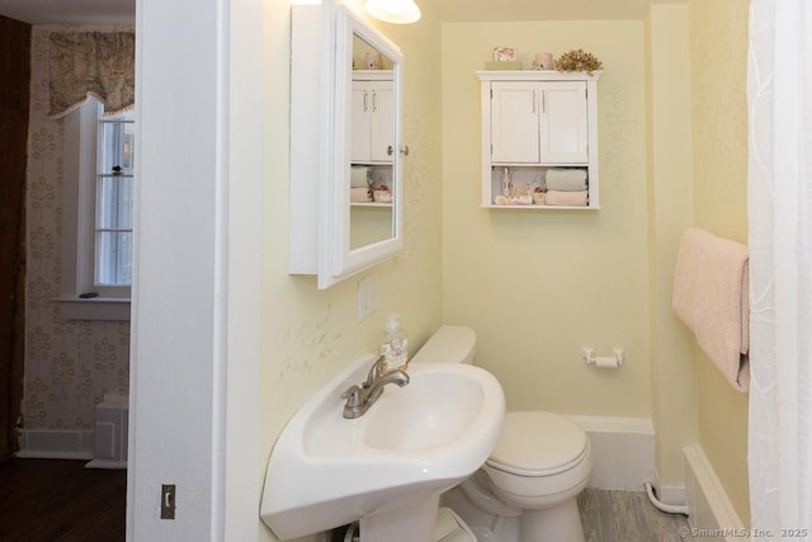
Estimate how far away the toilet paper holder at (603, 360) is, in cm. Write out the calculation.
Edge pixels: (582, 356), (624, 358)
True size ≈ 20.2 cm
Apparent size = √((624 − 582)² + (358 − 356)²) = 42 px
Focal length ≈ 480 px
Depth = focal length × true size ÷ apparent size = 480 × 20.2 ÷ 42 = 230.9 cm
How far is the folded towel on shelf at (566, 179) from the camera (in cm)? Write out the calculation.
Edge pixels: (545, 179), (587, 179)
True size ≈ 19.8 cm
Apparent size = 587 − 545 = 42 px
Depth = focal length × true size ÷ apparent size = 480 × 19.8 ÷ 42 = 226.3 cm
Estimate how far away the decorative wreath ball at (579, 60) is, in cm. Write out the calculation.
Edge pixels: (555, 61), (602, 66)
True size ≈ 21.8 cm
Apparent size = √((602 − 555)² + (66 − 61)²) = 47 px
Depth = focal length × true size ÷ apparent size = 480 × 21.8 ÷ 47 = 222.6 cm
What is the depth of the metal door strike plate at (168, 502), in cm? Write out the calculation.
Edge pixels: (168, 484), (168, 520)
True size ≈ 5.6 cm
Apparent size = 520 − 484 = 36 px
Depth = focal length × true size ÷ apparent size = 480 × 5.6 ÷ 36 = 74.7 cm
